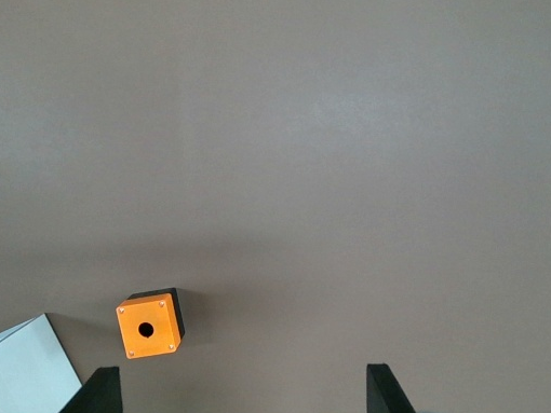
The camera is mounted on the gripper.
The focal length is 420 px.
Q1. Work out how far the cabinet at pixel 150,328 is from the camera's viewpoint. (in cm) Answer in JSON.
A1. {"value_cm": 58.4}

Q2. How far into the scene is point 185,171, counting from the camera (cm)? Answer in JSON.
A2. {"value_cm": 61.9}

Q3. If I'm looking through this camera, how far away is point 422,195 (cm)? Answer in JSON.
A3. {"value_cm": 62.0}

Q4. If I drew a straight line from point 260,102 to the cabinet at pixel 150,328, how long would it be (cm)? Answer in JSON.
A4. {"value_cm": 35.9}

Q5. Give the depth of point 172,8 relative to the camera. (in cm) Answer in JSON.
A5. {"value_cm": 59.5}

Q6. How far away does point 280,242 sit from the point where this was shot (cm)? Answer in JSON.
A6. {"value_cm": 62.8}

Q7. What's the camera depth reading for point 286,376 (cm)? Answer in JSON.
A7. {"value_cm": 65.0}

